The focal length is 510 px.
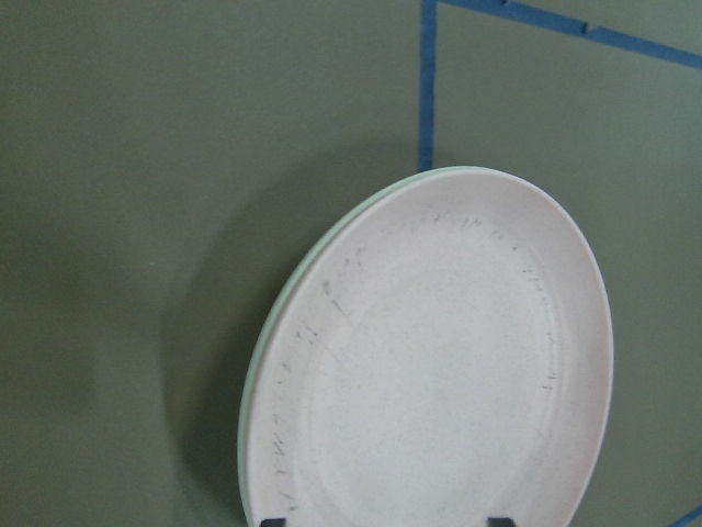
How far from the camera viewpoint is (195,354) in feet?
0.679

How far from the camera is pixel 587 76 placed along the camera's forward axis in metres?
0.314

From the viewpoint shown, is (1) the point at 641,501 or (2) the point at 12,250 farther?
(1) the point at 641,501

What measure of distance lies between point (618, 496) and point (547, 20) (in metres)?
0.340

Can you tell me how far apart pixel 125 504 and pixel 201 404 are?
0.046 metres

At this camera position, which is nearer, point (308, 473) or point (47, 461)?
point (47, 461)

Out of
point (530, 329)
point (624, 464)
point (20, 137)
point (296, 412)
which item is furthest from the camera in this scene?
point (624, 464)

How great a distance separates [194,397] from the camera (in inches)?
8.21

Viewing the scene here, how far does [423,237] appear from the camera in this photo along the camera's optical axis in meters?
0.242

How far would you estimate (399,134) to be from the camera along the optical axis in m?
0.247

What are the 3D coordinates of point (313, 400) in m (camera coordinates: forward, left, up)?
(0.224, 0.017, -0.059)

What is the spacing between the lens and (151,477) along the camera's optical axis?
0.667 ft

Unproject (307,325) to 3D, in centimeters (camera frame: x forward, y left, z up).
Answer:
(21.1, 1.8, -2.4)

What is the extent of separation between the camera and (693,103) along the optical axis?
381mm

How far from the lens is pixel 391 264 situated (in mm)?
236

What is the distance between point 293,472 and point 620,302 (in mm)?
262

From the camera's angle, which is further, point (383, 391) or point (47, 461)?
point (383, 391)

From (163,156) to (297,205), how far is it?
5.8 centimetres

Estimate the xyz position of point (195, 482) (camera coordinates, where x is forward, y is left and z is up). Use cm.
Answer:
(21.3, 6.5, -9.0)

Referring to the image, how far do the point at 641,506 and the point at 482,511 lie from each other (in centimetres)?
20.4

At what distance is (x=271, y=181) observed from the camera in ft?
0.709

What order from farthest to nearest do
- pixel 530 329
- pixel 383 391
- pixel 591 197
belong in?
pixel 591 197 > pixel 530 329 > pixel 383 391

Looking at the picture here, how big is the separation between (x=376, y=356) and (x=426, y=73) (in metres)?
0.140
